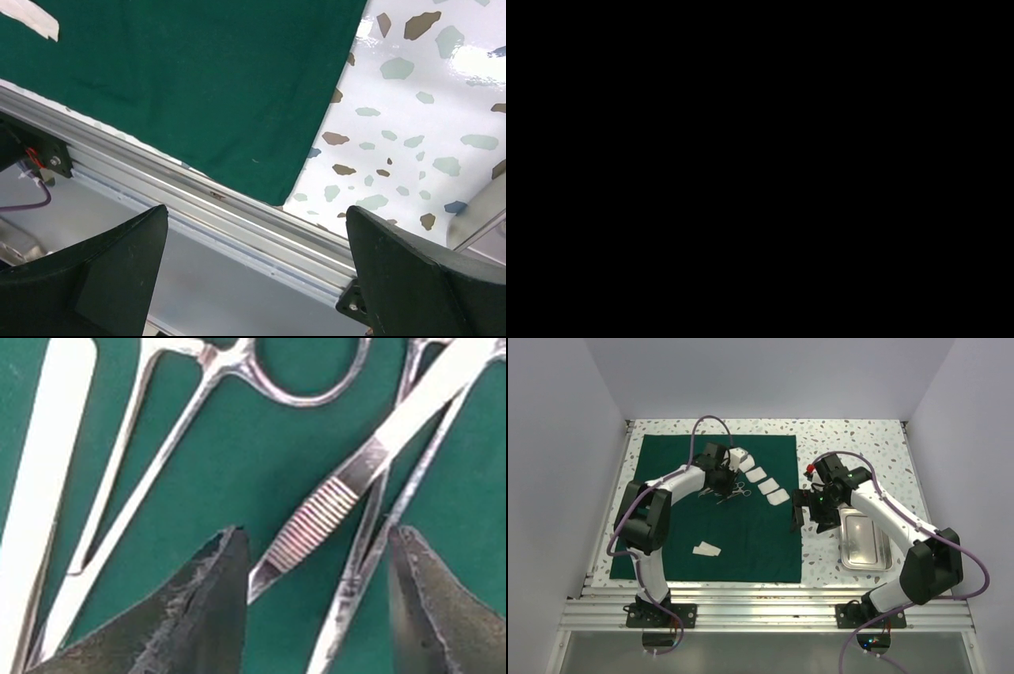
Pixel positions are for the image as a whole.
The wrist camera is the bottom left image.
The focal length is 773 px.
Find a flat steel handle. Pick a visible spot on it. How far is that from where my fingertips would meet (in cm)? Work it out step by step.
Where the fingertips would meet: at (319, 537), depth ~ 14.8 cm
Flat steel handle: at (34, 503), depth ~ 16.4 cm
Ahead = object depth - fingertip depth = 16.4 - 14.8 = 1.6 cm
Right of the fingertips ~ -6.2 cm
Down from the fingertips ~ -0.4 cm
Straight-line distance = sqrt(ahead**2 + right**2 + down**2) = sqrt(1.6**2 + (-6.2)**2 + (-0.4)**2) = 6.4 cm
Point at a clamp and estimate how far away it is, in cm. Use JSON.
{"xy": [360, 566], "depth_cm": 16.9}
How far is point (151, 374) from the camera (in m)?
0.16
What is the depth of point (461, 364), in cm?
15.9
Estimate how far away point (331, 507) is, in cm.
16.5
